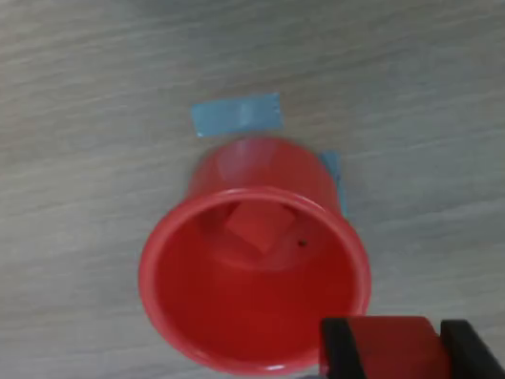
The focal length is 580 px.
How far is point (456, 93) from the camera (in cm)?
28.2
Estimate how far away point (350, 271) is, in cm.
24.4
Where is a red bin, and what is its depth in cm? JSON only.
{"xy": [210, 278], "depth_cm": 29.8}
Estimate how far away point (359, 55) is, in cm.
27.5
